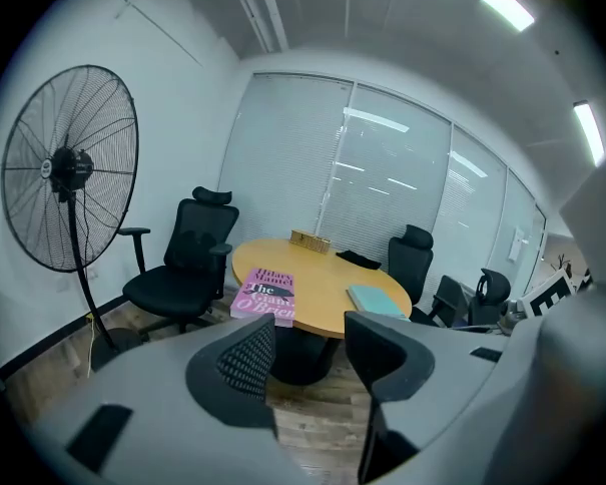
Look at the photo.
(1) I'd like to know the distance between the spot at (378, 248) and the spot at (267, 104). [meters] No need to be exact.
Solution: Roughly 1.70 metres in a straight line.
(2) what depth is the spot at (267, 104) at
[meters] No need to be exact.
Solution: Depth: 1.12 metres.
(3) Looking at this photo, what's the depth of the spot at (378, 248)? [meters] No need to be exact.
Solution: The depth is 1.28 metres.
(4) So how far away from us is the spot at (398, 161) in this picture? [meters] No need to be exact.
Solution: About 1.09 metres from the camera.
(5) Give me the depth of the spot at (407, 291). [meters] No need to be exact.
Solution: Around 1.11 metres.
